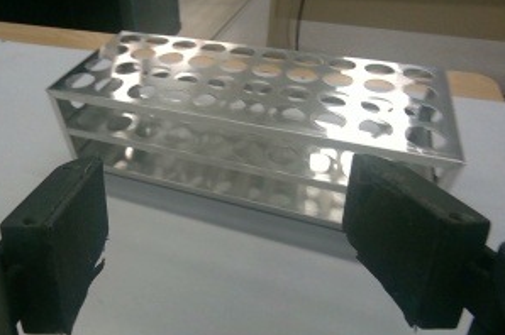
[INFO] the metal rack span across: 11.4 cm.
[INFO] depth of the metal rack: 20.7 cm.
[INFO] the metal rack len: 24.0 cm.
